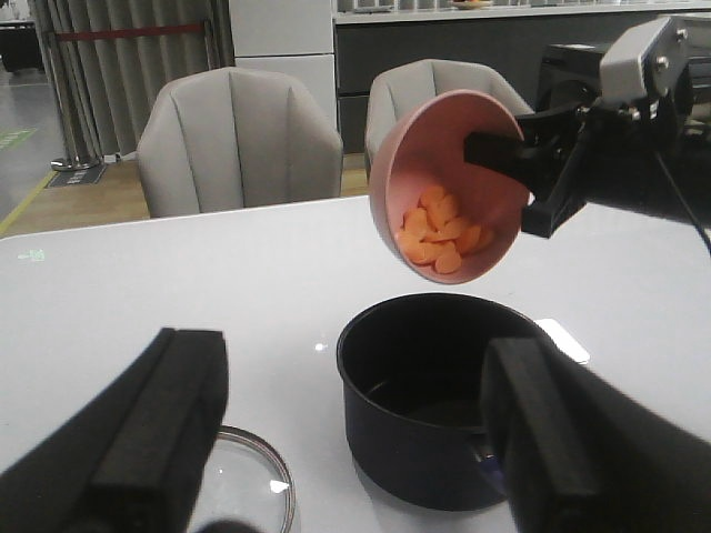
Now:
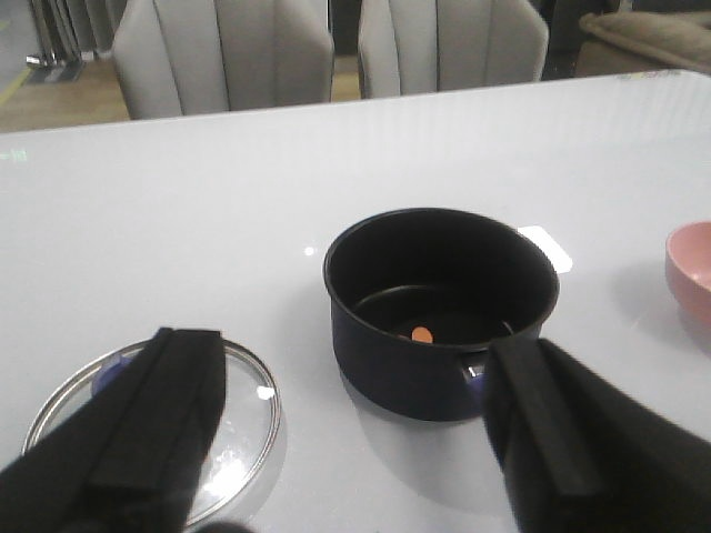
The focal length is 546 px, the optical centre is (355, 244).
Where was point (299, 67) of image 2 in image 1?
[310, 165]
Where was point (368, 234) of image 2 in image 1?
[378, 320]
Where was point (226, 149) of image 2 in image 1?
[241, 242]
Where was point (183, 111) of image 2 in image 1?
[201, 208]
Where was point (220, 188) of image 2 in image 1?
[235, 279]
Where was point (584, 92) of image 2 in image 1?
hidden
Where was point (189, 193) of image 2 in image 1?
[205, 285]
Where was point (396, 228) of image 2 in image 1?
[405, 313]
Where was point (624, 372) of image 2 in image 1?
hidden
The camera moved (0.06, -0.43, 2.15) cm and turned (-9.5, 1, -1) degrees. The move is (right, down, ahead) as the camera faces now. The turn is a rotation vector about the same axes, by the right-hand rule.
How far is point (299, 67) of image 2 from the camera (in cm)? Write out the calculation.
Same point in image 1: (310, 165)
Lens distortion: small
With the camera's turn undone = (310, 165) rotated by (9.5, -1, 1) degrees = (301, 68)
Disparity in x = 301 - 299 = 2 px, too small to triangulate
Depth ≈ 119.8 cm
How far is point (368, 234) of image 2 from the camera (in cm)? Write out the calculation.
Same point in image 1: (378, 320)
Lens distortion: small
With the camera's turn undone = (378, 320) rotated by (9.5, -1, 1) degrees = (368, 229)
Disparity in y = 229 - 234 = -5 px, too small to triangulate
Depth ≈ 45.2 cm
